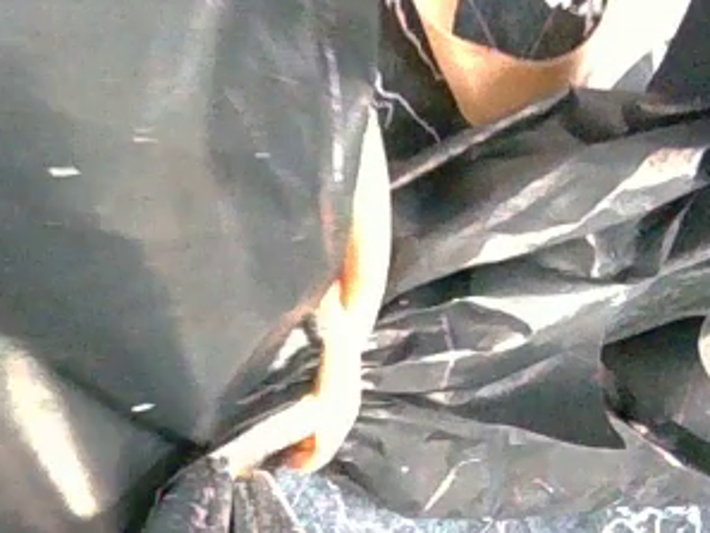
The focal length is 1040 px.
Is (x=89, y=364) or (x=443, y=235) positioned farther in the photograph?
(x=443, y=235)

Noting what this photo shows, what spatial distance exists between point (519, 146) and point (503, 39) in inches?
2.16

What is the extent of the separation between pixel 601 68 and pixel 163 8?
0.141 metres

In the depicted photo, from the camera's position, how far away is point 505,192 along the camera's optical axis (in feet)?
0.564

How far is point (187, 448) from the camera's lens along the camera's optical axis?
5.60 inches

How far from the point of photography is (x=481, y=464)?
0.201m

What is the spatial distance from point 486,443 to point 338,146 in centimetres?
7.5

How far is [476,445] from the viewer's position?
0.634ft

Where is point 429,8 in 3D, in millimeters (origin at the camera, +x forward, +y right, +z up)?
(212, 14, 50)

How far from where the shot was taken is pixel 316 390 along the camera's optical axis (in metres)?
0.151

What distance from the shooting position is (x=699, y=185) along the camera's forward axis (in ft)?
0.604

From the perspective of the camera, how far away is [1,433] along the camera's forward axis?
0.128m

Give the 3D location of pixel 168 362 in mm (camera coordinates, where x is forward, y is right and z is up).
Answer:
(131, -24, -12)

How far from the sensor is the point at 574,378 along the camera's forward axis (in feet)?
0.628

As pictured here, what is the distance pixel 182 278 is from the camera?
0.420 feet

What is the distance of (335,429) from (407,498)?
5.6 cm

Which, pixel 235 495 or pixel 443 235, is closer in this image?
pixel 235 495

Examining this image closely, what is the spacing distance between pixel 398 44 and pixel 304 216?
8.6 cm

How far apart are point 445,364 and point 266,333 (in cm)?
4.3

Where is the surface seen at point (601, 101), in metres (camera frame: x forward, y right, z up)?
(0.185, 0.041, 0.028)
